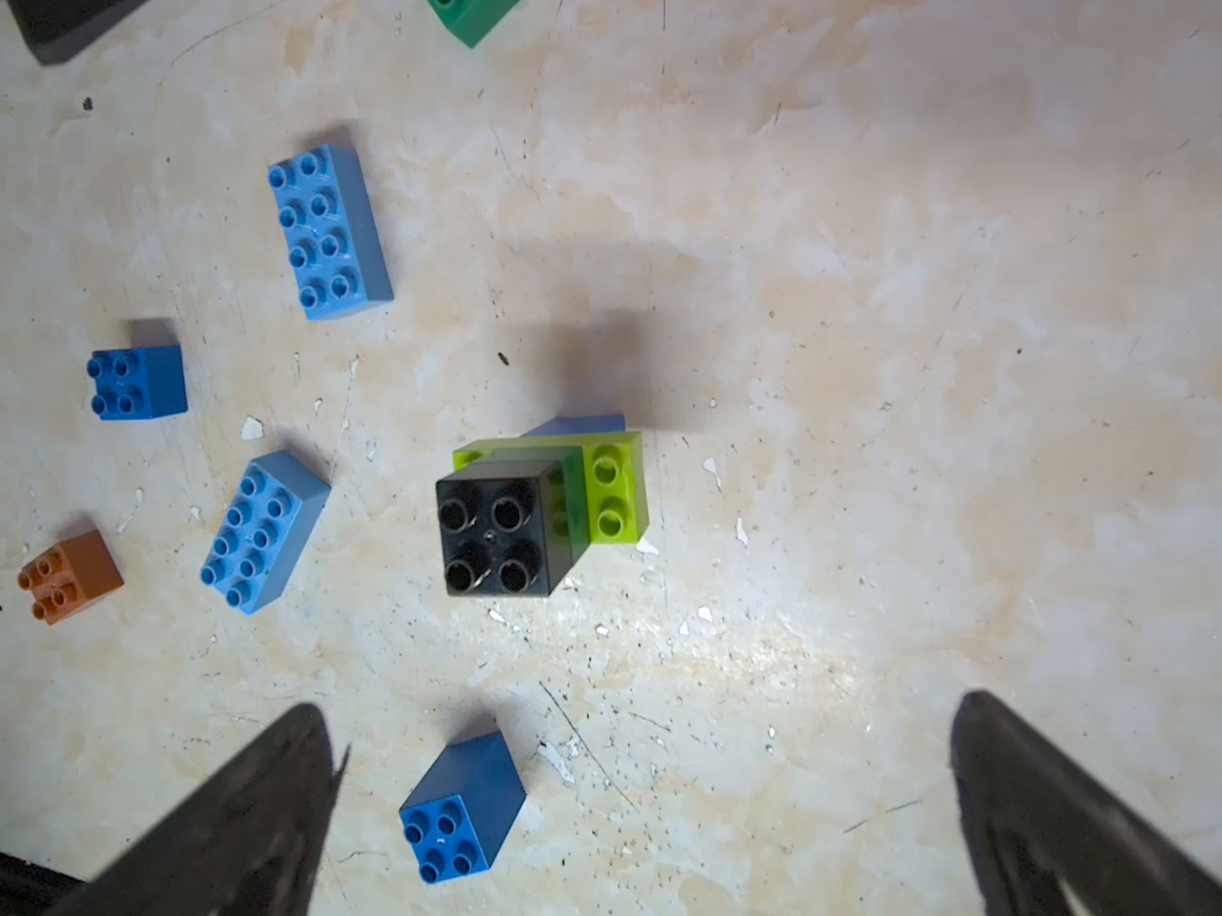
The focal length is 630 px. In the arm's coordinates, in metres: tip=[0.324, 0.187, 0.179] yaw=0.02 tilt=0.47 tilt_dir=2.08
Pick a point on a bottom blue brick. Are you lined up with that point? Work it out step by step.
Bottom blue brick: pixel (463, 807)
Going straight down, the gripper lands at: (737, 489)
Gap right in the picture ~ -0.104 m
Gap up in the picture ~ -0.119 m
Picture right, in the arm's axes = (cos(yaw), sin(yaw)) = (cos(0.02), sin(0.02)) = (1.000, 0.020)
Picture up, in the arm's axes = (-sin(yaw), cos(yaw)) = (-0.020, 1.000)
Move = gap right * picture right + gap up * picture up = -0.104 * (1.000, 0.020) + (-0.119) * (-0.020, 1.000) = (-0.102, -0.121) m
Target = tip + move = (0.324, 0.187) + (-0.102, -0.121) = (0.222, 0.066) m
Distance to move = sqrt((-0.102)**2 + (-0.121)**2) = 0.158 m
Lined up (within 0.02 m)? 0.158 >= 0.02, so no
